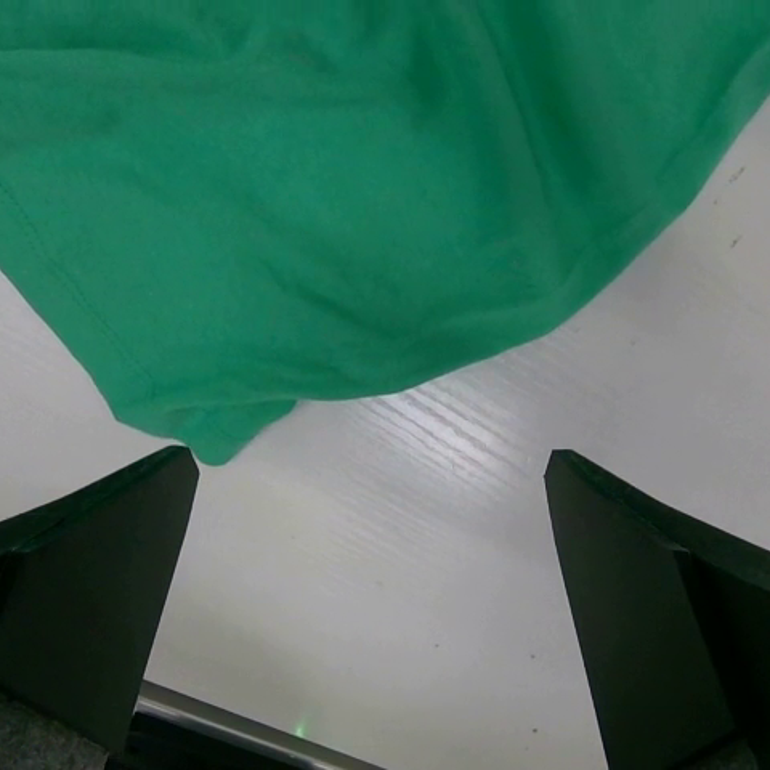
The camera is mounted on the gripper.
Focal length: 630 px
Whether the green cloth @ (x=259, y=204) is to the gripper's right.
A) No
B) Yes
A)
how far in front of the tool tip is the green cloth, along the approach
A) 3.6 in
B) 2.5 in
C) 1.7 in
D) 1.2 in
A)
